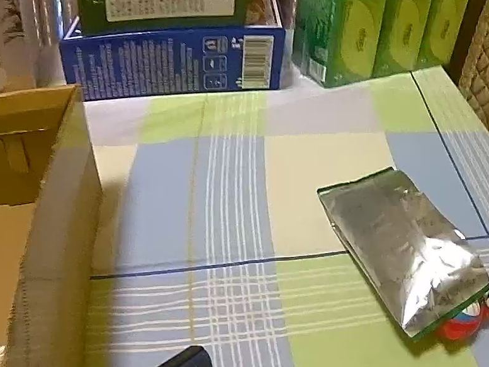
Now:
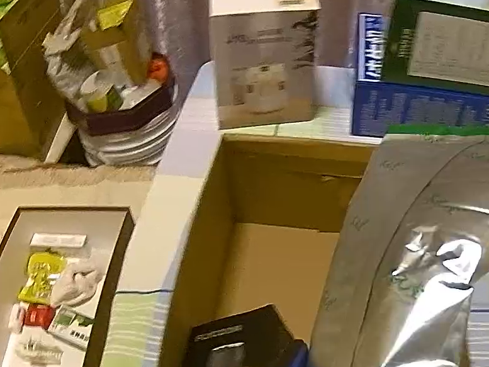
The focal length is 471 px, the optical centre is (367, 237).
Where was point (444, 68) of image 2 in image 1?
[143, 5]
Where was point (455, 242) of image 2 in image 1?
moved
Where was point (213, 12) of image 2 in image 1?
out of view
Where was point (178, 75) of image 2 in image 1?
hidden
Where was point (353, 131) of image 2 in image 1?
hidden
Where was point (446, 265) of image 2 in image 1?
moved
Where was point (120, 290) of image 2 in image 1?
out of view
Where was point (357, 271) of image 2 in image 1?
moved
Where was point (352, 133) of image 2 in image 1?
hidden
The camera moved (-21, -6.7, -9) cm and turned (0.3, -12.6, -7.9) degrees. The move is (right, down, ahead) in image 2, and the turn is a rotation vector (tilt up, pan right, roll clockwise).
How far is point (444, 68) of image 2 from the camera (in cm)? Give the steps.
Same point in image 1: (143, 5)
Lens distortion: too large to triangulate
Estimated depth ≈ 56.8 cm
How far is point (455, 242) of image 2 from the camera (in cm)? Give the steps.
Same point in image 1: it moved, so can't triangulate
Estimated depth ≈ 11.9 cm
